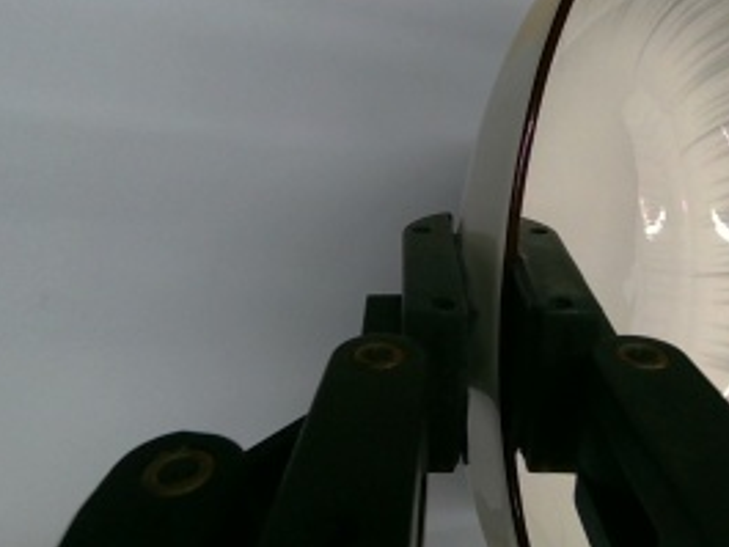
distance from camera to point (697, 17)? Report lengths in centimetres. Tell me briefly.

It's roughly 16.1cm from the lens.

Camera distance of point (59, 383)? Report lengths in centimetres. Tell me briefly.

It's about 16.4cm away.

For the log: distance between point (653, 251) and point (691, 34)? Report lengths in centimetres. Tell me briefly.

About 6.7cm.

